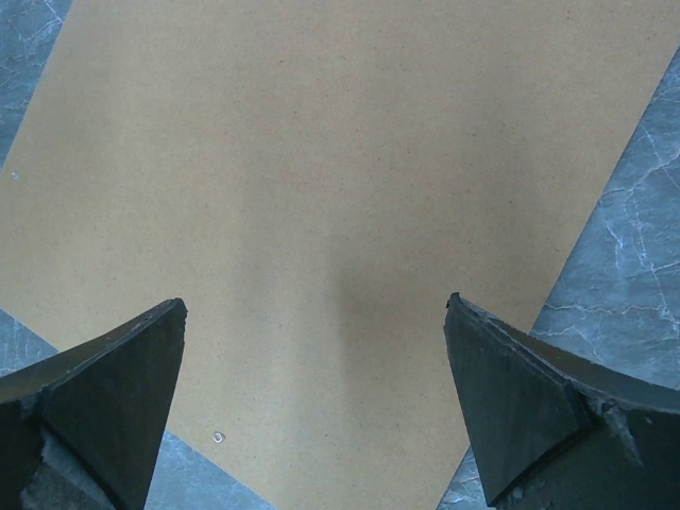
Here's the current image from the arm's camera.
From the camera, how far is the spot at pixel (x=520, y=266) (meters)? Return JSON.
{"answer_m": 0.197}
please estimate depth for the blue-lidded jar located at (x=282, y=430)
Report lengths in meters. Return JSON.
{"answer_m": null}
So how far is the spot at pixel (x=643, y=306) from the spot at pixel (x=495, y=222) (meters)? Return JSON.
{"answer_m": 0.065}
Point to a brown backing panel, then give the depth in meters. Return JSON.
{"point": [338, 159], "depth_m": 0.221}
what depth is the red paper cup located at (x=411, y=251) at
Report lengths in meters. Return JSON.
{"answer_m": null}
